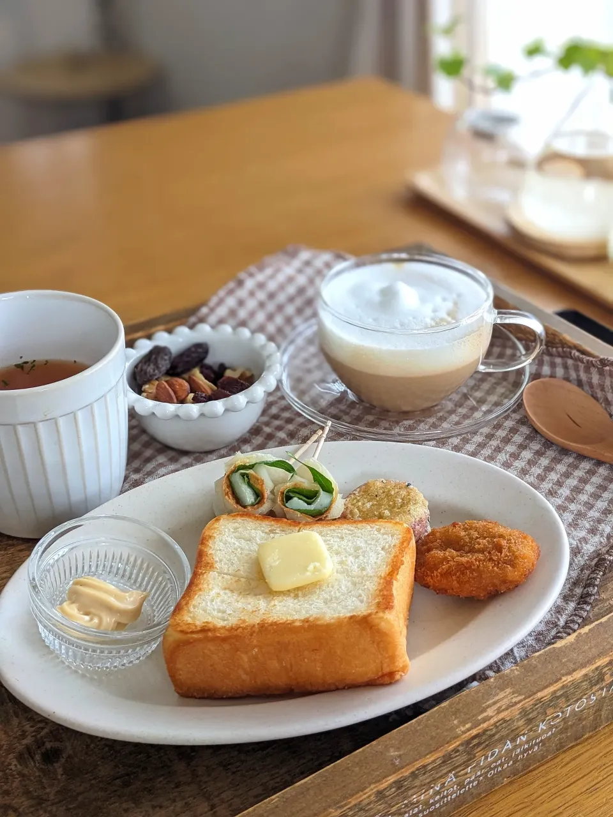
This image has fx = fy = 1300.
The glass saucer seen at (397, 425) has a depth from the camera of 73.0cm.
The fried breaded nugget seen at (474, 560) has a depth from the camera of 60.0cm.
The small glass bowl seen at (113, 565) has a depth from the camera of 62.1cm.
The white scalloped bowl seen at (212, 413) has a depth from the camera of 68.8cm.
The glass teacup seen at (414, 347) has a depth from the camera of 70.7cm.
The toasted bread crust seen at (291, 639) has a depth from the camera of 55.2cm.
